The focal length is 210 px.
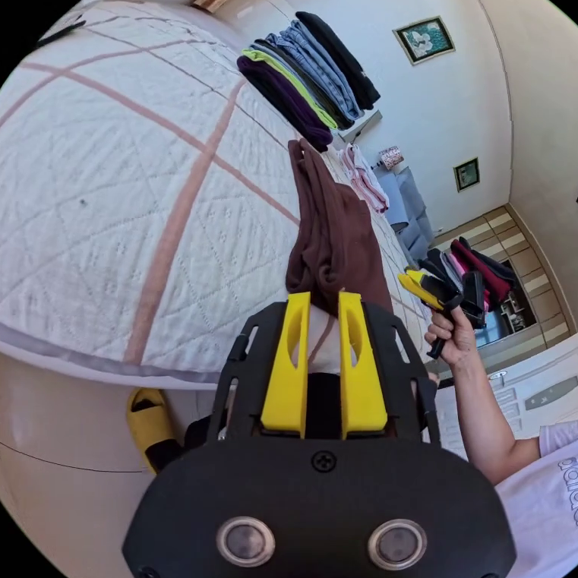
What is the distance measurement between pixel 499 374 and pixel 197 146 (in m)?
2.907

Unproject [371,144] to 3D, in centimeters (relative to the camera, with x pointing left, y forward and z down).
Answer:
(-106.3, 236.8, -197.9)

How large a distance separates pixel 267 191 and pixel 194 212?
11.9cm

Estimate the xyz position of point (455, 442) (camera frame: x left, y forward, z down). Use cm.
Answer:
(-187.4, 155.6, 178.3)

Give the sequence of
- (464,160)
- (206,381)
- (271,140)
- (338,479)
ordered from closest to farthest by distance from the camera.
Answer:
(338,479) → (206,381) → (271,140) → (464,160)

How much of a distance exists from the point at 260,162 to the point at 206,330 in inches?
9.28

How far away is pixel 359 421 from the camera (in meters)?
0.058

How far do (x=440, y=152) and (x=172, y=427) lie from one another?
4061mm

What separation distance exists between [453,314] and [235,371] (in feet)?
1.088

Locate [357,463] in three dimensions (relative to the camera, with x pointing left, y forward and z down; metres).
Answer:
(-0.017, 0.042, 0.045)

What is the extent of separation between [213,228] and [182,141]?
0.101 metres

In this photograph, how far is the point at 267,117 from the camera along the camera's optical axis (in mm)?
413

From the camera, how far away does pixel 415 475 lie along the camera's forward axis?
35mm

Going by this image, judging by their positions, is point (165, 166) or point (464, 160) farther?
point (464, 160)

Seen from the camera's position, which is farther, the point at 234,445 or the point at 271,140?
the point at 271,140

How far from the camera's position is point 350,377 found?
0.072m

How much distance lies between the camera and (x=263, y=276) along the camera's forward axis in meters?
0.208

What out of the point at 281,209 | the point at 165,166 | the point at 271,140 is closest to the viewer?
the point at 165,166

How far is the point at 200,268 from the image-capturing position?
0.524ft

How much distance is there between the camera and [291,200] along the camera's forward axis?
0.955 feet

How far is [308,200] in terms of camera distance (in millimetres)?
314

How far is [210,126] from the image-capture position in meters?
0.209

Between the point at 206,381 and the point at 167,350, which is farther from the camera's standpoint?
the point at 206,381
